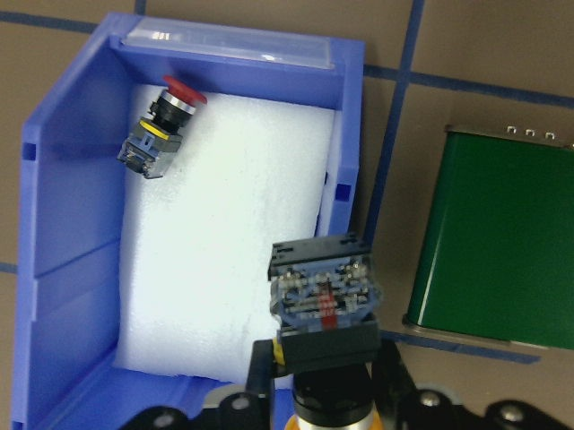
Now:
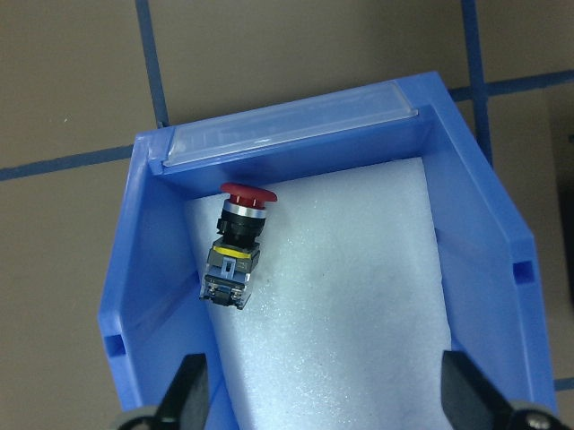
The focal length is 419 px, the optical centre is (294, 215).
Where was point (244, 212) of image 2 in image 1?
[175, 103]
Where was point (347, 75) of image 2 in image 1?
[302, 24]
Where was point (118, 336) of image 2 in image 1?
[34, 145]
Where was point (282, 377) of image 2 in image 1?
[168, 253]
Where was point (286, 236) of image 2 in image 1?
[207, 137]
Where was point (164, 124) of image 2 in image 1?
[139, 12]
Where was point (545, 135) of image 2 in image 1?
[443, 131]
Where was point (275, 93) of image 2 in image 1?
[239, 18]
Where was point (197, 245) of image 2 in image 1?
[132, 123]
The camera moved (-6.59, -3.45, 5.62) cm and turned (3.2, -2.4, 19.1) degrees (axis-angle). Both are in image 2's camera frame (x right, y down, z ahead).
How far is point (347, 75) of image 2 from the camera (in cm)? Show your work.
Same point in image 1: (302, 24)
Lens distortion: small
With the camera's turn undone = (302, 24) rotated by (-3.2, 2.4, -19.1) degrees = (261, 56)
Shift in x = 261 - 347 = -86 px
Pixels from centre = 261 - 294 = -33 px
Depth = (focal length * move right - pixels from centre * move ahead) / shift = (419 * (-6.59) - (-33) * 5.62) / (-86) = (-2761.21 - (-185.46)) / (-86) = -2575.75 / (-86) = 30.0 cm
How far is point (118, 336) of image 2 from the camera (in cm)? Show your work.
Same point in image 1: (34, 145)
Lens distortion: small
With the camera's turn undone = (34, 145) rotated by (-3.2, 2.4, -19.1) degrees = (53, 253)
Shift in y = 253 - 336 = -83 px
Pixels from centre = 253 - 215 = 38 px
Depth = (focal length * move down - pixels from centre * move ahead) / shift = (419 * (-3.45) - 38 * 5.62) / (-83) = (-1445.55 - 213.56) / (-83) = -1659.11 / (-83) = 20.0 cm
